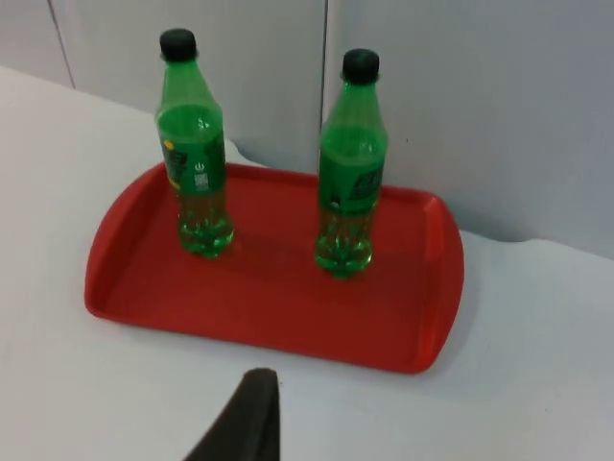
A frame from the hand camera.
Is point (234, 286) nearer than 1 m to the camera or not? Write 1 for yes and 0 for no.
1

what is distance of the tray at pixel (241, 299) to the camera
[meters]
Looks like 0.61 m.

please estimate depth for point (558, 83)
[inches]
Around 22 in.

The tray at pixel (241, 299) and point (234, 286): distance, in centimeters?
My estimate is 2 cm.

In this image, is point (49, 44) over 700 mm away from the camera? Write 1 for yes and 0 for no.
1

